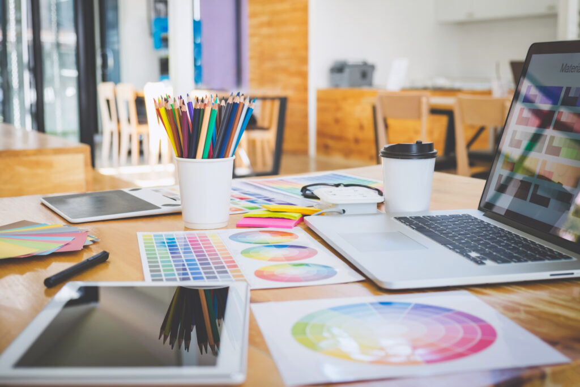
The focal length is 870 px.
What is the distance between the camera and the pencil bundle near x=204, y=123?
A: 113.1 centimeters
B: 177.9 centimeters
A

Tell me the actual length of the color swatch grid printout near x=242, y=259.
A: 12.1 centimeters
B: 26.5 centimeters
B

How wide should I open the fingers to get around the white paper cup of pencils near x=205, y=152?
A: 12.4 centimeters
B: 5.0 centimeters
C: 7.9 centimeters
D: 19.4 centimeters
C

